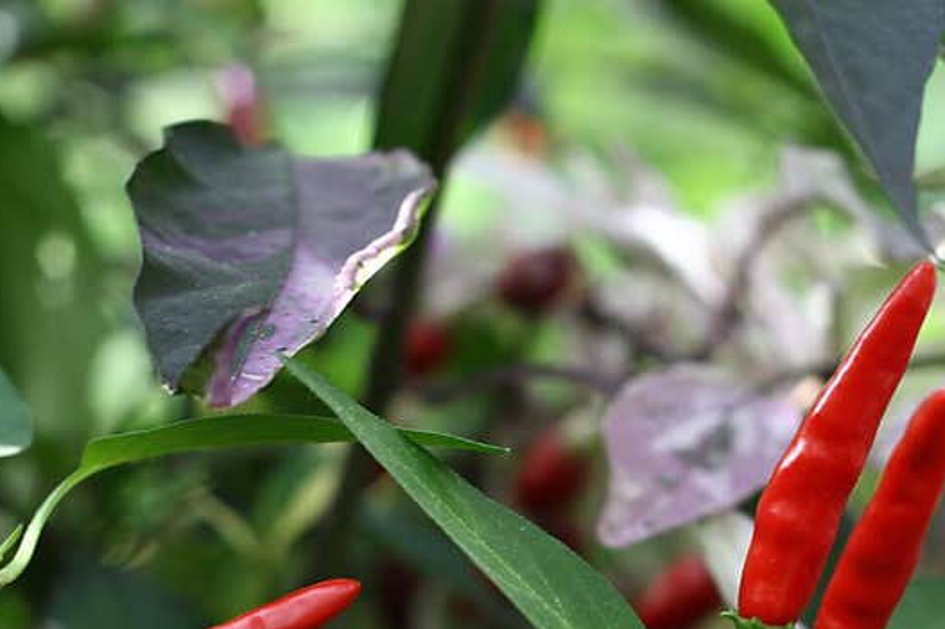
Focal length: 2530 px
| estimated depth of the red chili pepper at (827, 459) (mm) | 202 |
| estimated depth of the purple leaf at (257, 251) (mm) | 220 |
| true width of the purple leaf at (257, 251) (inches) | 0.9 |
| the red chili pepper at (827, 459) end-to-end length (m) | 0.032 |
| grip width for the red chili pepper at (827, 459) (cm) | 0.6 |
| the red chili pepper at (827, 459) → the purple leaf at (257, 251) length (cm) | 5.5 |
